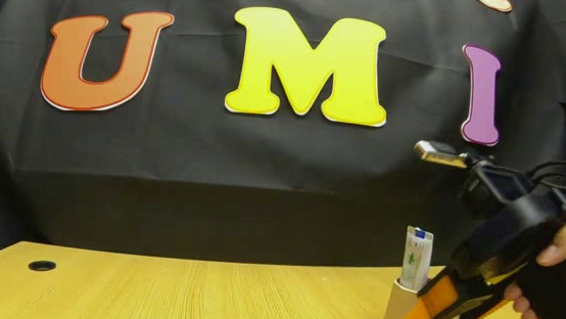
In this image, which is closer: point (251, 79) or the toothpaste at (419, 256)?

toothpaste at (419, 256)

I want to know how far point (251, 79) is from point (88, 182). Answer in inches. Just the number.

15.7

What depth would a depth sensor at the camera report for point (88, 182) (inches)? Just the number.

22.0

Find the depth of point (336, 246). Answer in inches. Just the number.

25.8

